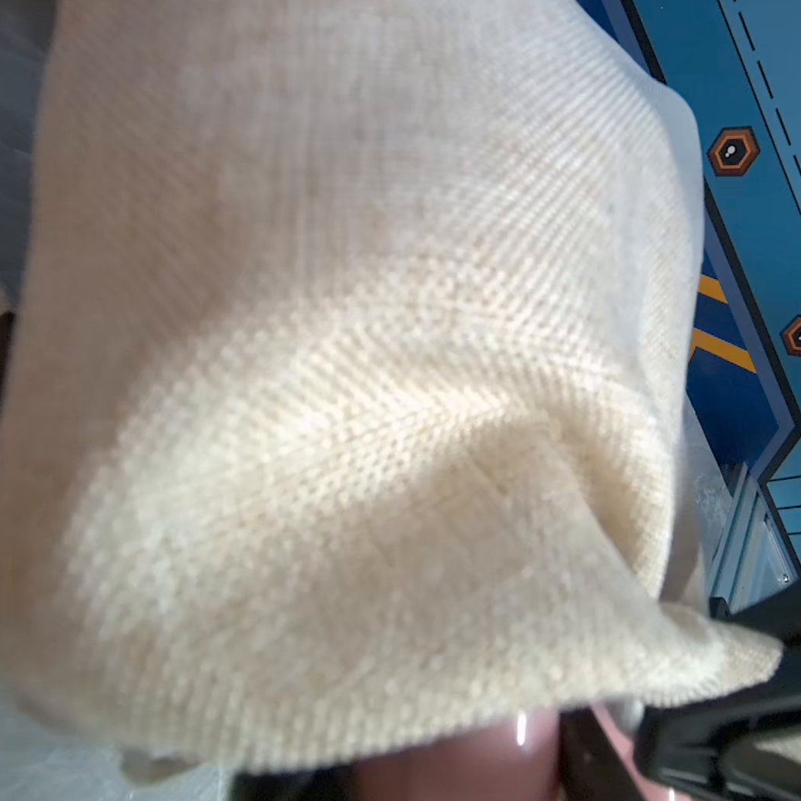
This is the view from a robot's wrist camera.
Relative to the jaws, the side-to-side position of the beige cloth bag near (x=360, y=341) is 1.1 centimeters left.
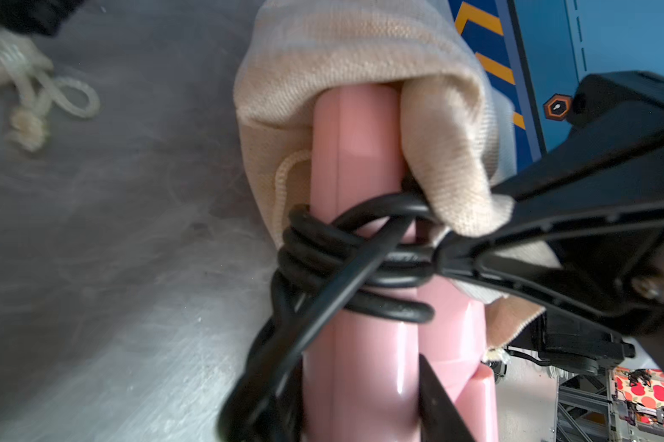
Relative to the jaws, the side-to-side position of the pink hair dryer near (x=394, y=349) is 0.8 centimeters right.
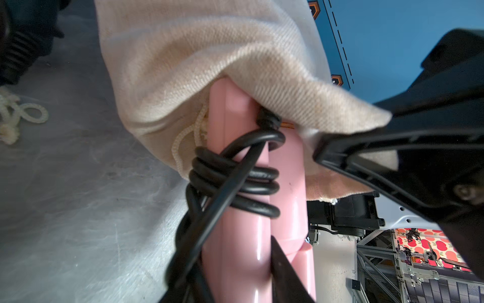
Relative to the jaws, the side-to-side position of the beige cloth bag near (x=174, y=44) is 2.7 centimeters left.
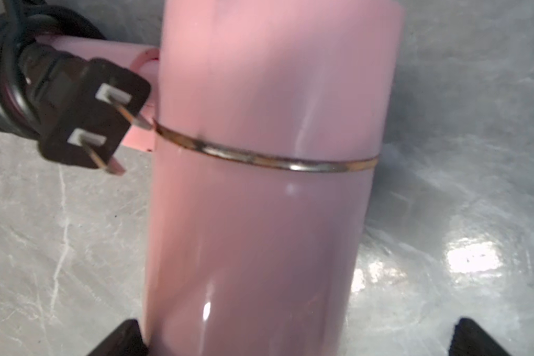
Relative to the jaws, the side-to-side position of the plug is 5.3 centimeters left.
